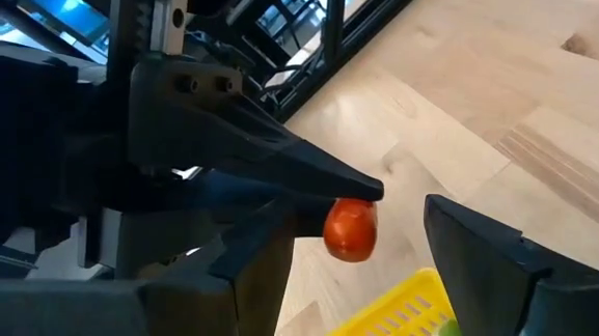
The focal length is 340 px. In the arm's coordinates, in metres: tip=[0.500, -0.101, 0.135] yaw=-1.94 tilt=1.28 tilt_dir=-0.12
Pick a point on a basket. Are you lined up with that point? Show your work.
Basket: pixel (411, 310)
Spot straight below the gripper: (366, 211)
Error right in the picture: about -0.036 m, ignoring height (the point only appears right of the landing spot because of the viewpoint)
Error up in the picture: about 0.008 m, ignoring height (the point only appears below the landing spot because of the viewpoint)
Picture right, in the arm's axes = (cos(yaw), sin(yaw)) = (cos(-1.94), sin(-1.94)) = (-0.361, -0.933)
Picture up, in the arm's axes = (-sin(yaw), cos(yaw)) = (0.933, -0.361)
Move = error right * picture right + error up * picture up = -0.036 * (-0.361, -0.933) + 0.008 * (0.933, -0.361) = (0.020, 0.031) m
Target = tip + move = (0.500, -0.101) + (0.020, 0.031) = (0.520, -0.070) m
Distance to move = sqrt(0.020^2 + 0.031^2) = 0.037 m
Lined up (within 0.02 m)? 0.037 >= 0.02, so no
